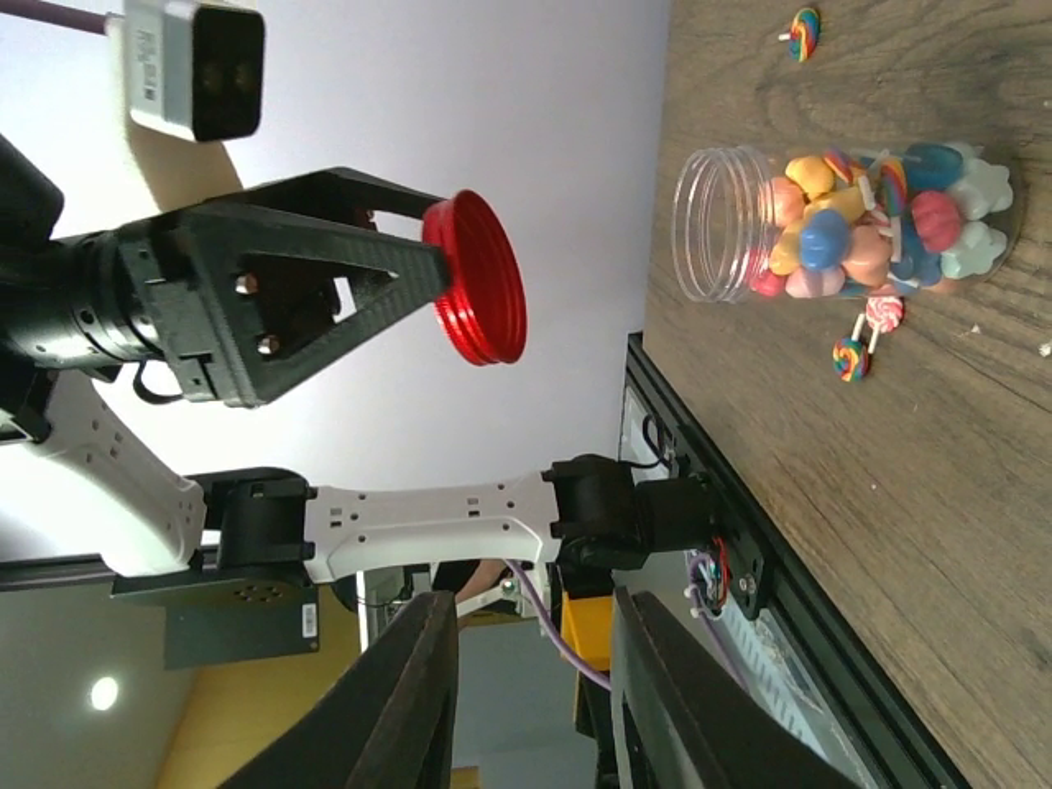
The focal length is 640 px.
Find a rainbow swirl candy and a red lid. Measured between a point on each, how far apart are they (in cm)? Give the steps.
Rainbow swirl candy: pixel (848, 352), depth ~ 35.5 cm
Red lid: pixel (480, 311), depth ~ 22.0 cm
Offset in the image plane ~ 19.6 cm
Depth offset = 35.5 - 22.0 = 13.5 cm
Total distance = sqrt(offset in the image plane**2 + depth offset**2) = sqrt(19.6**2 + 13.5**2) = 23.8 cm
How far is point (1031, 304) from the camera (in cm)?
24.7
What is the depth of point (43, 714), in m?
2.764
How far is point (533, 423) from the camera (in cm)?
87.1
